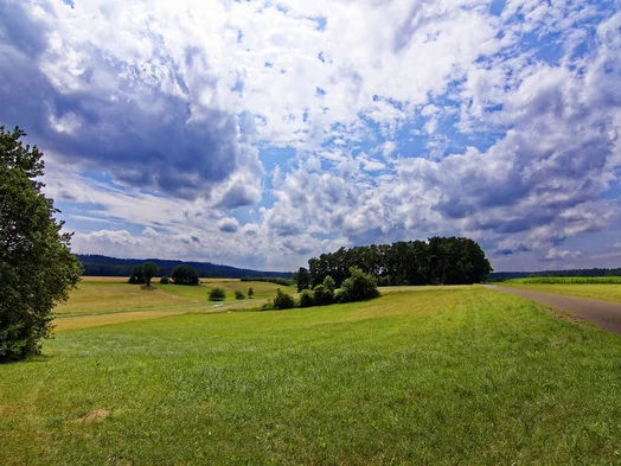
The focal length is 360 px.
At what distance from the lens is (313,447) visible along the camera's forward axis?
8238 millimetres

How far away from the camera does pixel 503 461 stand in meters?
7.50

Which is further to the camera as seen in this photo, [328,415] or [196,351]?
[196,351]

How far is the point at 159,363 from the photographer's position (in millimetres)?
16494

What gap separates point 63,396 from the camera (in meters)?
11.2

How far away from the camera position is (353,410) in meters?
10.2

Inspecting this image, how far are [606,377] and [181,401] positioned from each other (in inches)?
542

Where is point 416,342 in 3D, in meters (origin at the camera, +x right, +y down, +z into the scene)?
(5.99, 6.17, 20.08)

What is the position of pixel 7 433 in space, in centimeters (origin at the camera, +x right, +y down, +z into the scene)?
(-737, 488, 859)

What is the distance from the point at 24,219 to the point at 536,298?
51.3 metres

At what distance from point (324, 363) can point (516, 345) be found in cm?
944

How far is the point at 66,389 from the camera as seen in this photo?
11995 mm

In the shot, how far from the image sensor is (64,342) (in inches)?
1295

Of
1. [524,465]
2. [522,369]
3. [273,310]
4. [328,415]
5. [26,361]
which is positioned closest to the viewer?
[524,465]

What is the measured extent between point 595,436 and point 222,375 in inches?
457

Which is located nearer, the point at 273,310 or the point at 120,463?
the point at 120,463

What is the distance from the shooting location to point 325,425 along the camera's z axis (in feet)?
30.5

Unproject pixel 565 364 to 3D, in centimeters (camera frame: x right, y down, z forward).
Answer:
(969, 500, 1354)

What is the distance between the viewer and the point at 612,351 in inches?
581

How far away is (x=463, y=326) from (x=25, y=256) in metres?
27.5

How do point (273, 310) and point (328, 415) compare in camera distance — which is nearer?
point (328, 415)

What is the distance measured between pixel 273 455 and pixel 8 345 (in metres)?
18.5

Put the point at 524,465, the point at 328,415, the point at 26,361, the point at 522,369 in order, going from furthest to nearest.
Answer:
the point at 26,361, the point at 522,369, the point at 328,415, the point at 524,465
